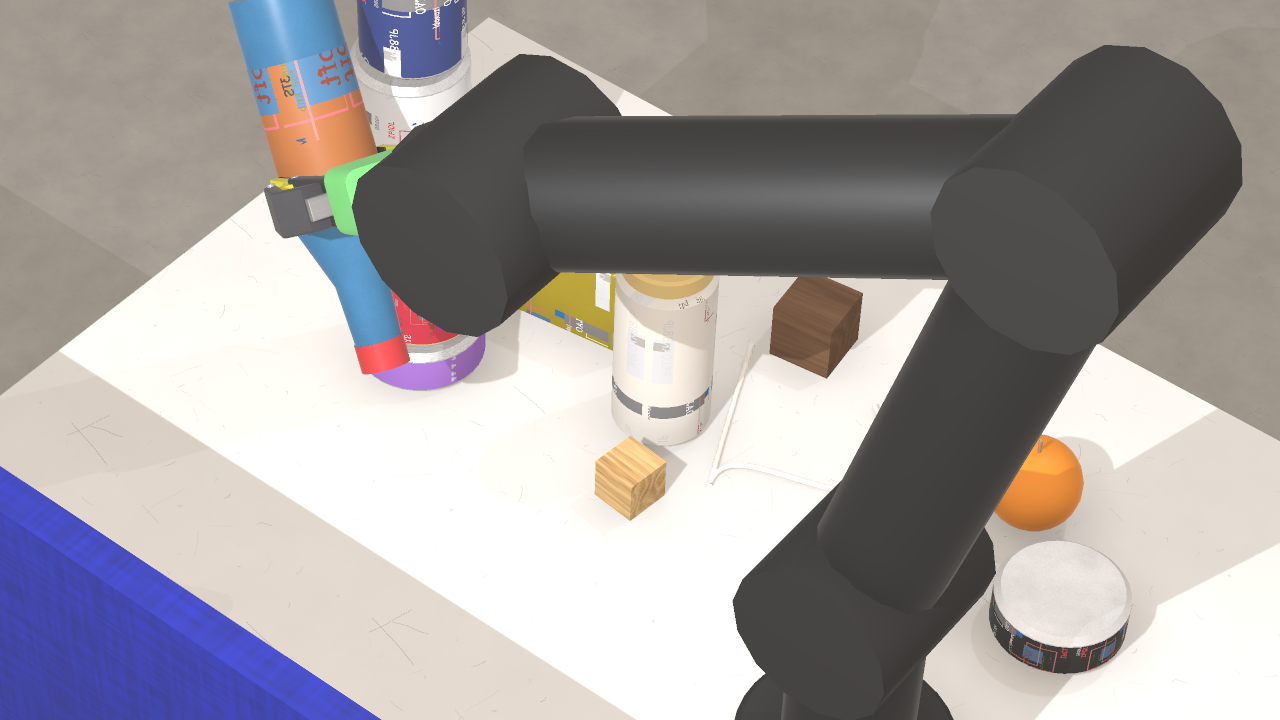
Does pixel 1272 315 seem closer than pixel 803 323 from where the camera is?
No

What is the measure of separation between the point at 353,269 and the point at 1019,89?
1.73 m

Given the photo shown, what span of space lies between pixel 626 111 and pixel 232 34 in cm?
128.9

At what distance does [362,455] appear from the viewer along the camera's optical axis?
204.9cm

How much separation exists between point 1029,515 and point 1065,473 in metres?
0.04

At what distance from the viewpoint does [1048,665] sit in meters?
1.93

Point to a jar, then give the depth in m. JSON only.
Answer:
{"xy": [663, 355], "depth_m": 1.994}

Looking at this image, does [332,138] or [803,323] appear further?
[803,323]

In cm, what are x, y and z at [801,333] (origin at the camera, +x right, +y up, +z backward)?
(10.6, 1.7, -209.3)

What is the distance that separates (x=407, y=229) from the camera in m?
1.58

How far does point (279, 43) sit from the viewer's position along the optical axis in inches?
71.66

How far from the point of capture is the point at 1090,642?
1918mm

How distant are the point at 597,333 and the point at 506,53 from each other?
30.5 centimetres

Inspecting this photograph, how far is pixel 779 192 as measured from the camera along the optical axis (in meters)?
1.50

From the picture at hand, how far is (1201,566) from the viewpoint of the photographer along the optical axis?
2004mm

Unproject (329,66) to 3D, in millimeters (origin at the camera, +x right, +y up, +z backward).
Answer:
(-179, 169, -1830)

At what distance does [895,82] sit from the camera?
3464 mm

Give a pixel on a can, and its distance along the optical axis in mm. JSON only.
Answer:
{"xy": [1060, 607], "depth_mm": 1932}
